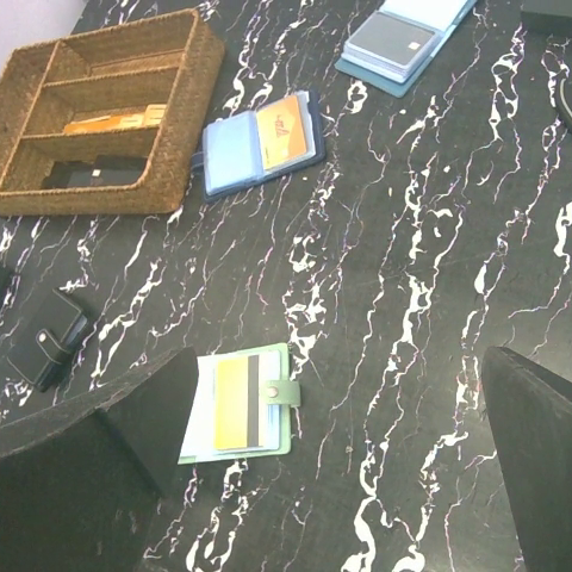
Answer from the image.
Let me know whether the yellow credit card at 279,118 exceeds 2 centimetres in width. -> yep
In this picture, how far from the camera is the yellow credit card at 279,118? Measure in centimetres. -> 59.5 centimetres from the camera.
